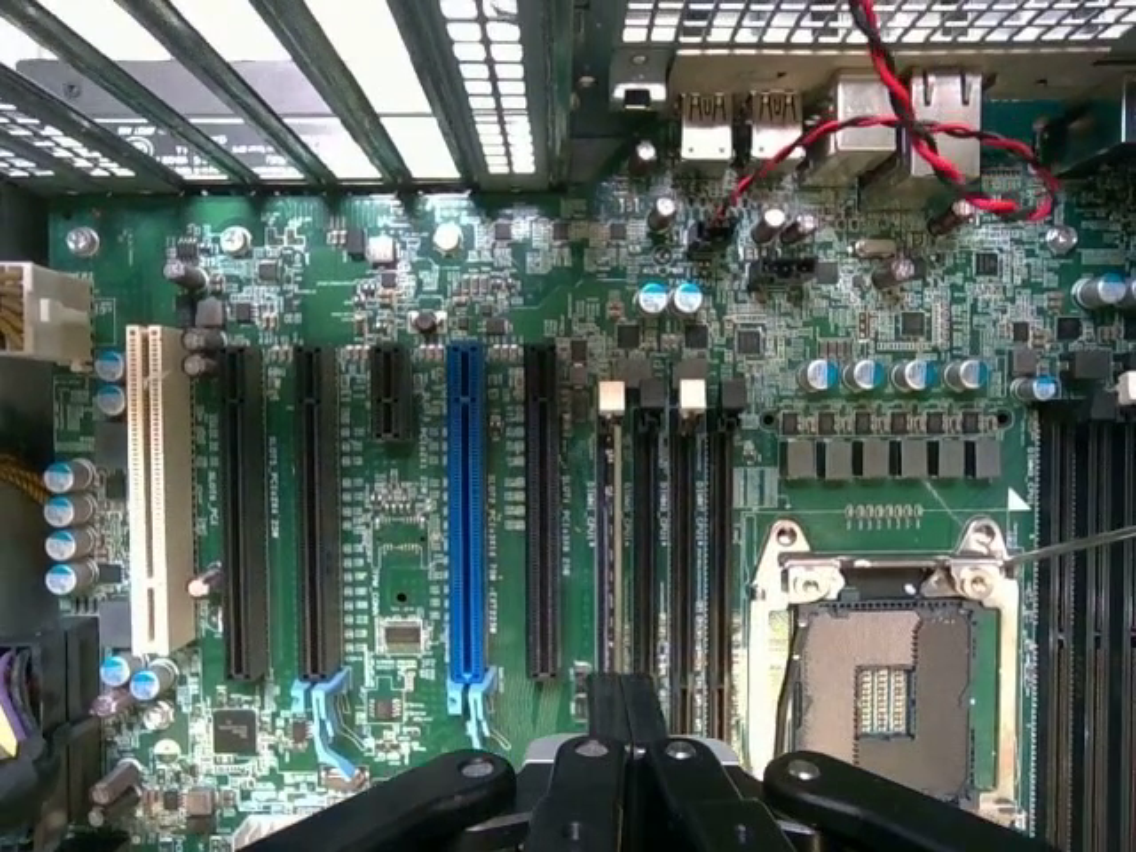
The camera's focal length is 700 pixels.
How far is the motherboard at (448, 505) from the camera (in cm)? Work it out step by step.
Real span ≈ 26.8 cm
Opposite edges: (63, 517), (1037, 489)
Span in the image = sqrt((1037 - 63)^2 + (517 - 489)^2) = 974 px
Distance = focal length * real span / span in the image = 700 * 26.8 / 974 = 19.3 cm
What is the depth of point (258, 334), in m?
0.194
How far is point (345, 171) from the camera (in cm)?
18.1
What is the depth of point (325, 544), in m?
0.190
